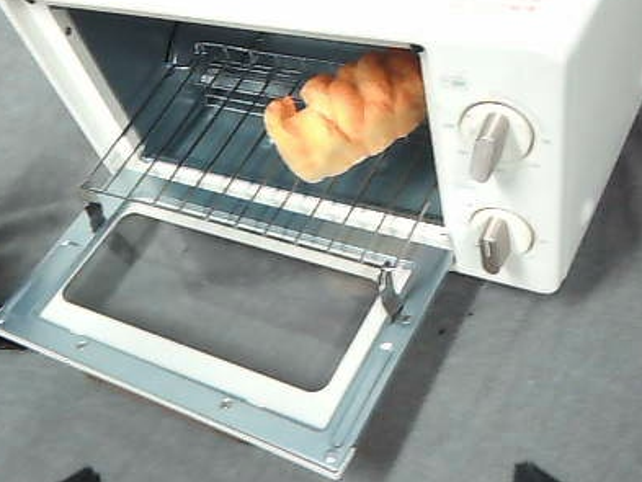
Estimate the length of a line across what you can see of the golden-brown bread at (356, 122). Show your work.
Physical size ≈ 5.4 cm
Edge pixels: (332, 76), (373, 154)
Apparent size = sqrt((373 - 332)^2 + (154 - 76)^2) = 88 px
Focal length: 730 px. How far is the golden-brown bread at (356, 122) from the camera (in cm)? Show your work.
Depth = focal length * physical size / apparent size = 730 * 5.4 / 88 = 44.8 cm
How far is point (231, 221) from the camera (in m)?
0.548
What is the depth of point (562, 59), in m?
0.309
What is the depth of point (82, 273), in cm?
59.5
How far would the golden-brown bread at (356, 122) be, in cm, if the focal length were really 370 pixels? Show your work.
Depth = focal length * physical size / apparent size = 370 * 5.4 / 88 = 22.7 cm
